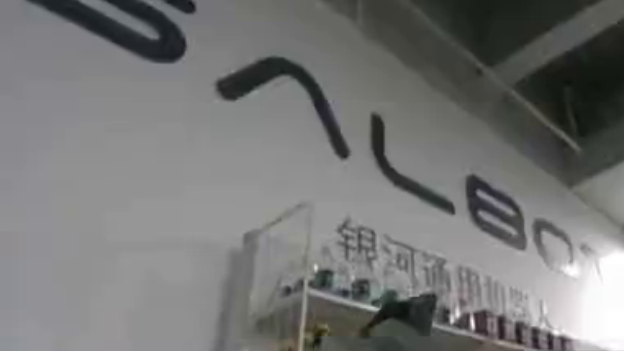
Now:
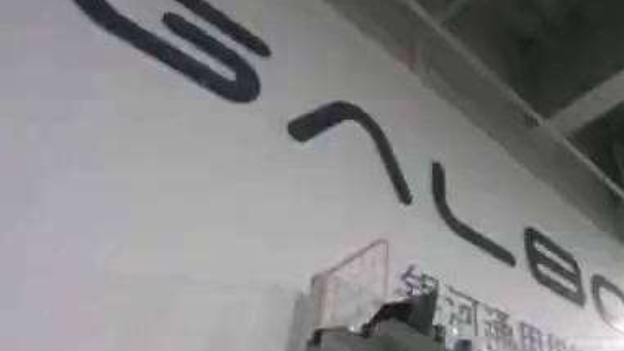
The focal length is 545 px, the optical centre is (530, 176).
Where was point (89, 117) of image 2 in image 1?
out of view
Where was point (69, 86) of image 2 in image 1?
out of view
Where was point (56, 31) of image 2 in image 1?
out of view
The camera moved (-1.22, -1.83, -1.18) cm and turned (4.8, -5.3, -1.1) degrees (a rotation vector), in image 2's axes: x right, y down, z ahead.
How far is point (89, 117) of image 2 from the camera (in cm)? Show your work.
Same point in image 1: out of view, so can't triangulate
Depth ≈ 130.6 cm
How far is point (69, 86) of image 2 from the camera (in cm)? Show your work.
Same point in image 1: out of view, so can't triangulate
Depth ≈ 130.0 cm
